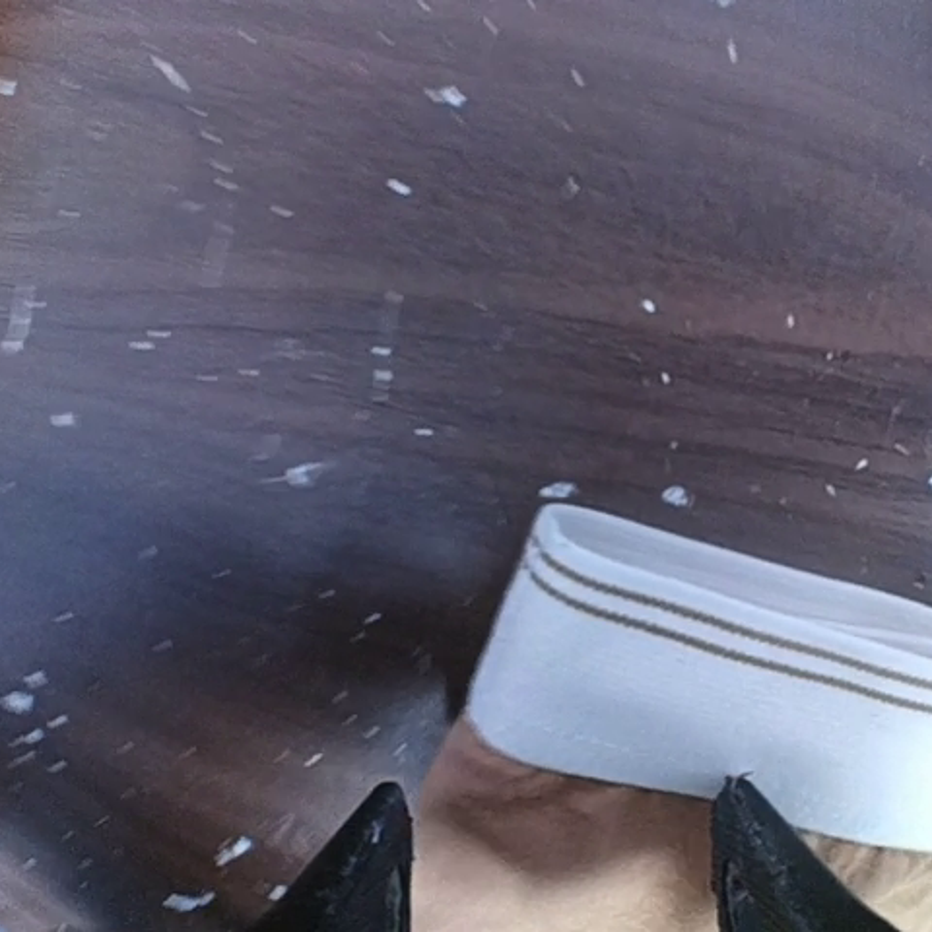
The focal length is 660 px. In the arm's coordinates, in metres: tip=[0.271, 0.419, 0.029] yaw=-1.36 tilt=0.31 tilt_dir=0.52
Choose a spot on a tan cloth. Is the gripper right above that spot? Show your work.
Tan cloth: pixel (529, 849)
Spot straight below the gripper: (568, 780)
Offset right in the picture ≈ -0.006 m
Offset up in the picture ≈ -0.014 m
Picture right, in the arm's axes = (cos(yaw), sin(yaw)) = (cos(-1.36), sin(-1.36)) = (0.209, -0.978)
Picture up, in the arm's axes = (-sin(yaw), cos(yaw)) = (0.978, 0.209)
Move = offset right × picture right + offset up × picture up = -0.006 × (0.209, -0.978) + (-0.014) × (0.978, 0.209) = (-0.015, 0.003) m
New position = tip + move = (0.271, 0.419) + (-0.015, 0.003) = (0.256, 0.422) m
Length of the move = √((-0.015)² + 0.003²) = 0.015 m
Lined up (within 0.02 m)? 0.015 < 0.02, so yes
